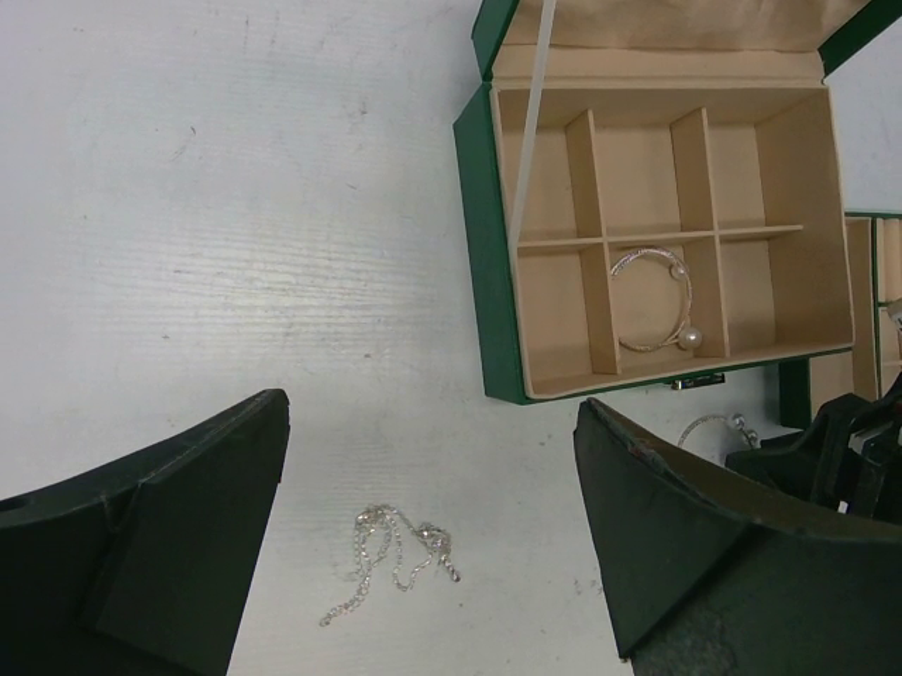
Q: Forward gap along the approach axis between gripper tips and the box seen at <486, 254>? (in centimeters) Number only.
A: 15.5
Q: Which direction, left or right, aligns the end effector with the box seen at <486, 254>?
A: right
